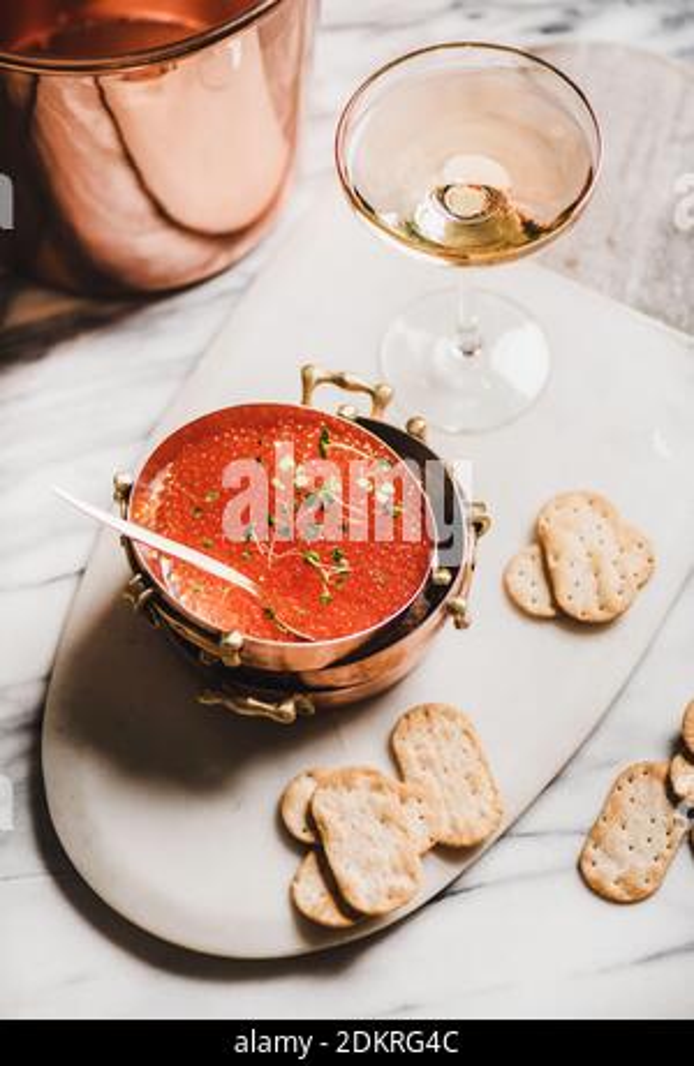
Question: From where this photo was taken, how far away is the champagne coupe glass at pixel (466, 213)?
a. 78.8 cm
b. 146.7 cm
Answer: a

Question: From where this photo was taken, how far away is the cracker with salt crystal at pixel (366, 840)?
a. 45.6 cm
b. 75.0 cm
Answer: b

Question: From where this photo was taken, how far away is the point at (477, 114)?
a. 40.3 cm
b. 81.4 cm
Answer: b

